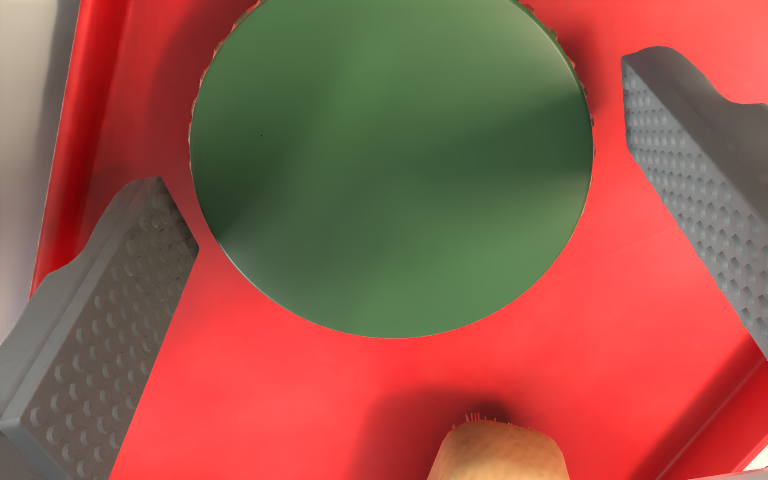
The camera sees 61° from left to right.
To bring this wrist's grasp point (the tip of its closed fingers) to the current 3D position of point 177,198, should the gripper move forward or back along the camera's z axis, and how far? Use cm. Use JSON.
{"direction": "forward", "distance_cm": 2.6}

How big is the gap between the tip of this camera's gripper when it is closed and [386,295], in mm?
31

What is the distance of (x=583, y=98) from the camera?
127 mm

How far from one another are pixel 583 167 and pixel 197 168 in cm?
8.1

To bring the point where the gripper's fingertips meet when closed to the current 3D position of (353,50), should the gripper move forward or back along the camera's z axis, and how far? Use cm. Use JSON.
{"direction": "back", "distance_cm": 2.1}

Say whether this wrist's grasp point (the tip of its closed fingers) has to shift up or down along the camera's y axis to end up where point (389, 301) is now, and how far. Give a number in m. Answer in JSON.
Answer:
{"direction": "down", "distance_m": 0.032}

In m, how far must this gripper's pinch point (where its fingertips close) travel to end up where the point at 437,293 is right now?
0.032

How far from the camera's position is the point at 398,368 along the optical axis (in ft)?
0.640

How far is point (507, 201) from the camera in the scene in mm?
138

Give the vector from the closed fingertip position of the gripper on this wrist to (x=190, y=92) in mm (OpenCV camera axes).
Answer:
(-48, -18, 12)

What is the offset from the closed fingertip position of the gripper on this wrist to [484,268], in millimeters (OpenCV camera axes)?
(21, 24, 1)

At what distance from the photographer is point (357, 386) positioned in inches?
7.83

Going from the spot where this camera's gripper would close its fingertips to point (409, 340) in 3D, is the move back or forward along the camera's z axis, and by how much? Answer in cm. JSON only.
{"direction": "forward", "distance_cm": 4.5}

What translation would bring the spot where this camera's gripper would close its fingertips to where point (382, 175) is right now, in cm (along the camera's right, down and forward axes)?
(-0.2, 0.4, -0.9)

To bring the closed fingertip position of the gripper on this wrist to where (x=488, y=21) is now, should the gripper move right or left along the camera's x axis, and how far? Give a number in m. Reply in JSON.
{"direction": "right", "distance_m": 0.018}

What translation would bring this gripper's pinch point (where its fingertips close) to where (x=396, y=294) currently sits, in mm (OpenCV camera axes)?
(2, 30, 5)

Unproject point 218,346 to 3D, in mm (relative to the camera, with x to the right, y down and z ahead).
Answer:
(-50, 32, 193)

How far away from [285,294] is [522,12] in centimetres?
8.0

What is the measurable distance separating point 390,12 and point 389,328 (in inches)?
2.85

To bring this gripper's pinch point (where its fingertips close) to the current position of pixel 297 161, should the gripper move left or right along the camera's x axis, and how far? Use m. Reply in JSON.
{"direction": "left", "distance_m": 0.020}
